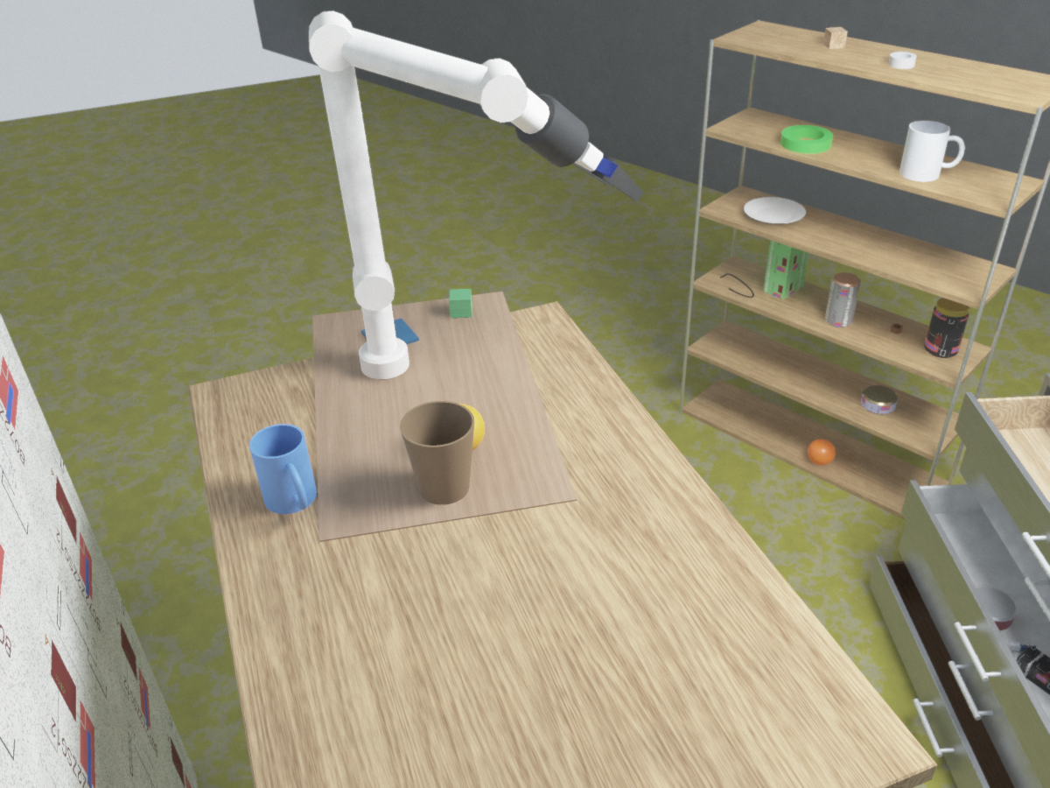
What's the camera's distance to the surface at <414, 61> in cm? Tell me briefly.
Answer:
Around 107.9 centimeters.
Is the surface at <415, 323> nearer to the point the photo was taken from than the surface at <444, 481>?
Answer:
No.
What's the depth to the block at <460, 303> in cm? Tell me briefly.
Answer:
Close to 149.1 centimeters.
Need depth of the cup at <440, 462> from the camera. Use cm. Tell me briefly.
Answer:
The cup at <440, 462> sits about 110.4 centimeters away.
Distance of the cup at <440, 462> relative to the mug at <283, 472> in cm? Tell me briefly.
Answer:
That's roughly 18.8 centimeters.
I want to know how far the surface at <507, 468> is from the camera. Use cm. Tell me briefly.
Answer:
Approximately 120.8 centimeters.
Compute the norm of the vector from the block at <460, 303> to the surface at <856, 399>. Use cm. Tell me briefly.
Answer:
They're about 134.7 centimeters apart.
